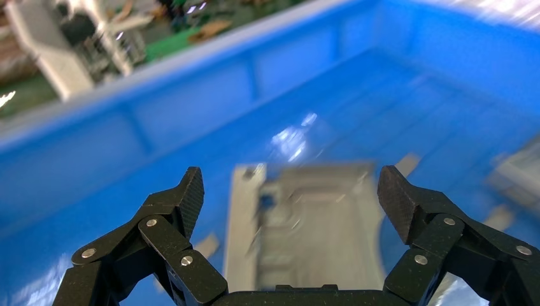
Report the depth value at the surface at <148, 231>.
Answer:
10.0 cm.
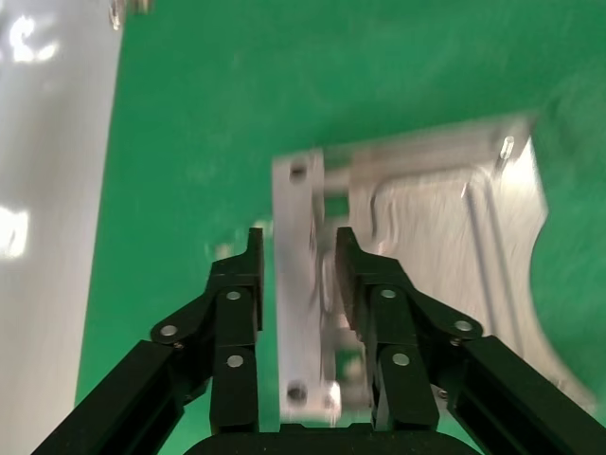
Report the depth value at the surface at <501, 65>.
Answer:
20.3 cm.
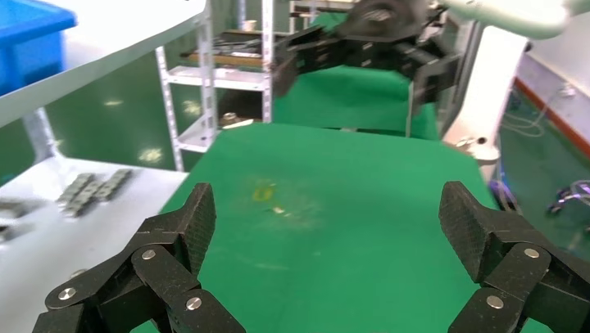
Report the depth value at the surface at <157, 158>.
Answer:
209.9 cm.
